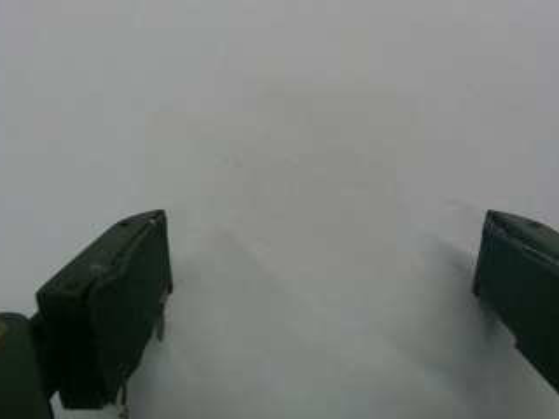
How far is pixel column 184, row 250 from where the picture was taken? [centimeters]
11.6 centimeters, roughly.
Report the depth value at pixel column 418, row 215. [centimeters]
12.2 centimeters from the camera.
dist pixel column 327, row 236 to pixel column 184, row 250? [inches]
Roughly 1.7 inches in a straight line.
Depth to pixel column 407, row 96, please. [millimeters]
142 millimeters, roughly.
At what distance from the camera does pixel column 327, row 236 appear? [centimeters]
The camera is 11.8 centimeters from pixel column 327, row 236.
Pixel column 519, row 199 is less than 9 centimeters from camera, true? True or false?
false
